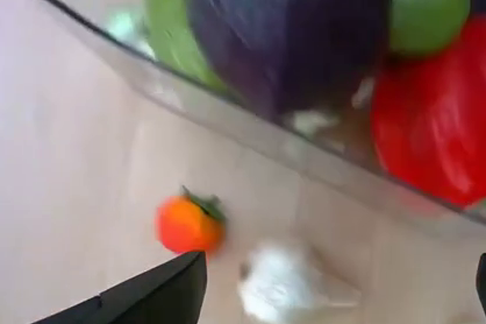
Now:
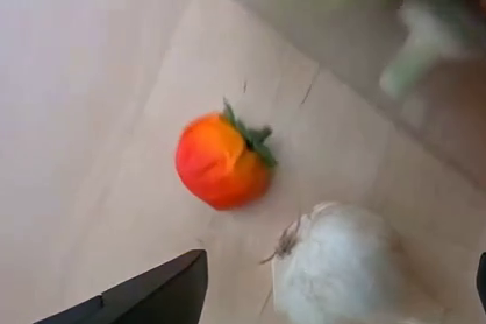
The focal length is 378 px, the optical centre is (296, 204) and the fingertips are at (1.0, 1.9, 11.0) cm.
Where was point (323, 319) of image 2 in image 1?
[278, 313]
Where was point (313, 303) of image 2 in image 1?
[269, 304]
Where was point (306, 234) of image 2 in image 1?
[255, 262]
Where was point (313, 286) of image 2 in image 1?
[267, 293]
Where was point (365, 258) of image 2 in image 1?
[297, 267]
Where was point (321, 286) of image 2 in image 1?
[272, 291]
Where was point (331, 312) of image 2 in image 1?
[282, 307]
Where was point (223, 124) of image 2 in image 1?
[186, 202]
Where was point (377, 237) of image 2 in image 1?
[303, 252]
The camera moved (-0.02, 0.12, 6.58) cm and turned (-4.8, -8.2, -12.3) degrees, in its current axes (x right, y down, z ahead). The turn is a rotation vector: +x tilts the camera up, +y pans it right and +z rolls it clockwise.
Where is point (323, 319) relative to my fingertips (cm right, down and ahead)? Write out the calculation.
Match in image 1: (278, 313)
Lens distortion: small
Without the rotation = (278, 313) rotated by (4.8, 8.2, 12.3) degrees = (313, 279)
Shift in y = 279 - 319 = -40 px
Pixels from centre = 279 - 204 = 75 px
Depth = (focal length * move down - pixels from centre * move ahead) / shift = (378 * 0.12 - 75 * 6.58) / (-40) = (45.36 - 493.5) / (-40) = -448.14 / (-40) = 11.2 cm
Right of the camera = (x - centre x) * depth / focal length = (323 - 296) * 11.2 / 378 = 0.8 cm
Down from the camera = (y - centre y) * depth / focal length = (319 - 204) * 11.2 / 378 = 3.4 cm
From the fingertips = (right, down, depth) - fingertips = (0.8, 3.4, 11.2) - (1.0, 1.9, 11.0) = (-0.2, 1.5, 0.2) cm
Between the fingers? maybe
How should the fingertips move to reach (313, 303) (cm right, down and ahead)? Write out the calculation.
Match in image 1: (269, 304)
Lens distortion: small
Without the rotation = (269, 304) rotated by (4.8, 8.2, 12.3) degrees = (306, 269)
Shift in y = 269 - 303 = -34 px
Pixels from centre = 269 - 204 = 65 px
Depth = (focal length * move down - pixels from centre * move ahead) / shift = (378 * 0.12 - 65 * 6.58) / (-34) = (45.36 - 427.7) / (-34) = -382.34 / (-34) = 11.2 cm
Right of the camera = (x - centre x) * depth / focal length = (313 - 296) * 11.2 / 378 = 0.5 cm
Down from the camera = (y - centre y) * depth / focal length = (303 - 204) * 11.2 / 378 = 2.9 cm
From the fingertips = (right, down, depth) - fingertips = (0.5, 2.9, 11.2) - (1.0, 1.9, 11.0) = (-0.5, 1.0, 0.2) cm
Between the fingers? maybe
